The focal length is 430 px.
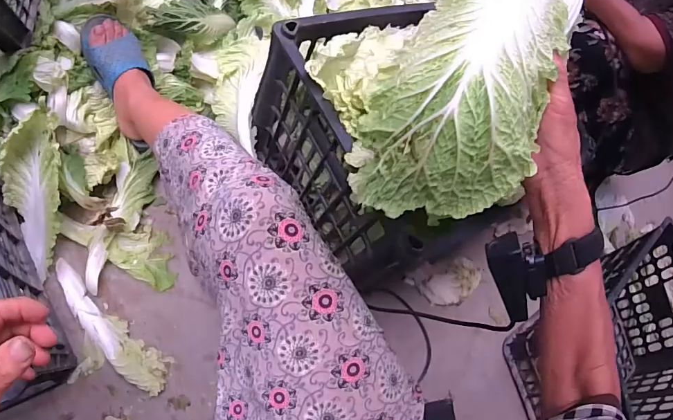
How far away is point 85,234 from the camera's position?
564 mm

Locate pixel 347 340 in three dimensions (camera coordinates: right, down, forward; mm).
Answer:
(13, 112, 359)

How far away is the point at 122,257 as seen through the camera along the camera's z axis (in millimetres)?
578

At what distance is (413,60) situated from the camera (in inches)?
12.03

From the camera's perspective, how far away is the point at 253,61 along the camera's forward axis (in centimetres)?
73.3

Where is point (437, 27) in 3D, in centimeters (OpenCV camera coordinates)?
(8.5, -14.1, 30.8)

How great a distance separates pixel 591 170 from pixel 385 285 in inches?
21.82

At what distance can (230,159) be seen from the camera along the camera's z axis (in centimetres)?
42.8

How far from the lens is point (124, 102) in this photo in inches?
21.97

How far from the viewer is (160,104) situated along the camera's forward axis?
0.565 m

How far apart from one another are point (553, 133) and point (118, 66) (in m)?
0.579

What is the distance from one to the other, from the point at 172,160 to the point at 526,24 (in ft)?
1.316

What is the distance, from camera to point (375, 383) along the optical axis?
0.361 m

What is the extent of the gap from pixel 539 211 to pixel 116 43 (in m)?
0.618

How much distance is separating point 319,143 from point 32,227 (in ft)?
1.465

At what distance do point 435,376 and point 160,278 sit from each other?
50.1cm

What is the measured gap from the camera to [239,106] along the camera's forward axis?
0.703 metres

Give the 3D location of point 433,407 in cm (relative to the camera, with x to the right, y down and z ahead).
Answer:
(10.6, 19.7, 39.2)
